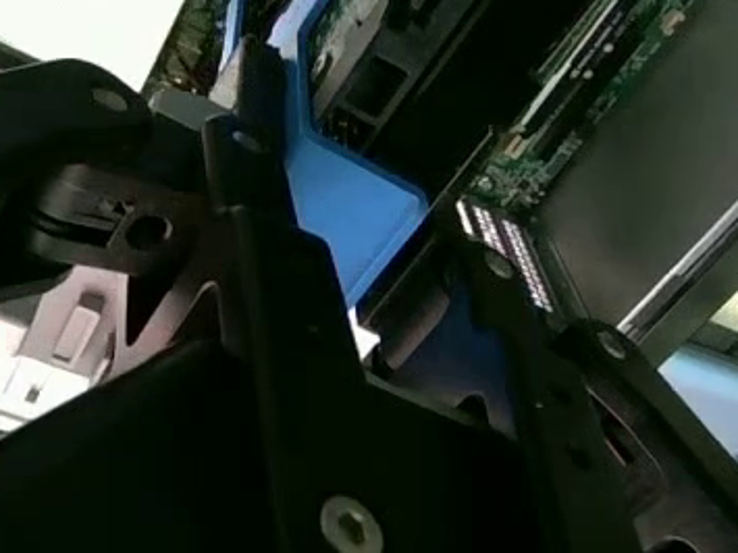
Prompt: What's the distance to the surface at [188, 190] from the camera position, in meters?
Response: ~0.105 meters

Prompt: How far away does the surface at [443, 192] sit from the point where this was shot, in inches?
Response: ~5.5 inches

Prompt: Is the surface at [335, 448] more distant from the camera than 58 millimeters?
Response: Yes

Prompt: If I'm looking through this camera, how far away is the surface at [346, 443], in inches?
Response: ~3.0 inches

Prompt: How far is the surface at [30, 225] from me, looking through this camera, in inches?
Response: ~3.8 inches

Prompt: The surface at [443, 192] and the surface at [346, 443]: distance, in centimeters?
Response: ~7.2 centimeters

